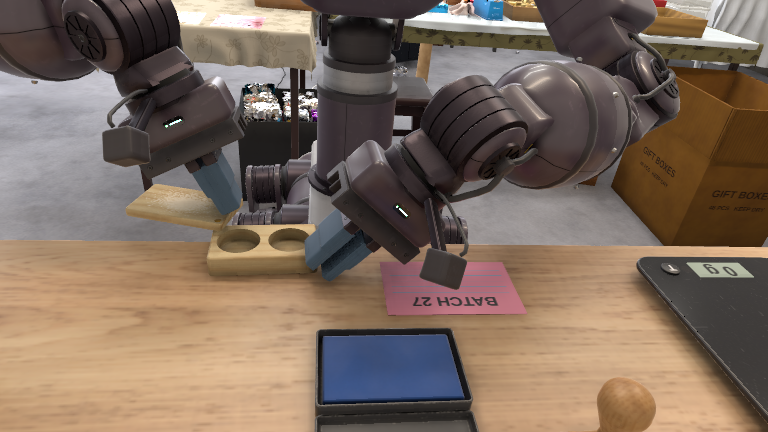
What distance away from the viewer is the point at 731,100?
2.304 m

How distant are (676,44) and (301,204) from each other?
192.2 centimetres

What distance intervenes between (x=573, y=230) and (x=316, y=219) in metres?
1.534

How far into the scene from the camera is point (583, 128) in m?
0.435

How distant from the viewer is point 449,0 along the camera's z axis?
2.350 m

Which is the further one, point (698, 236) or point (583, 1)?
point (698, 236)

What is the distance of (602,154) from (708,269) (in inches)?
6.84

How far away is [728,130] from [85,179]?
2.579 metres

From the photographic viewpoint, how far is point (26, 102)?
286.4 cm

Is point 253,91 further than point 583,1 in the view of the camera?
Yes

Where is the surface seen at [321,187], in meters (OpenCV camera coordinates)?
(-0.132, -0.060, 1.061)

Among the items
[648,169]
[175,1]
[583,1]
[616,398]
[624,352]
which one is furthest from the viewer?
[648,169]

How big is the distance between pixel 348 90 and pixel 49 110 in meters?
2.598

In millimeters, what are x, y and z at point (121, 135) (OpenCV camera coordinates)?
(-187, -57, 358)

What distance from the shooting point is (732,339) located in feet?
1.386

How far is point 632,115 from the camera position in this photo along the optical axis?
1.764 ft

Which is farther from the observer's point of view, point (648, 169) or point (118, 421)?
point (648, 169)

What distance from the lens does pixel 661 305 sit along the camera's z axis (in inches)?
18.97

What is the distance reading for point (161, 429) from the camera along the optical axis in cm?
32.9

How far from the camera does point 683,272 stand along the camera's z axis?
0.500m

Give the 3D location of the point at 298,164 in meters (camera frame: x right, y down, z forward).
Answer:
(-0.211, -0.127, 1.238)

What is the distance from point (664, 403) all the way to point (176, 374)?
0.366 m

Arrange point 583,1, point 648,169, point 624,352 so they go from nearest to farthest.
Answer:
1. point 624,352
2. point 583,1
3. point 648,169
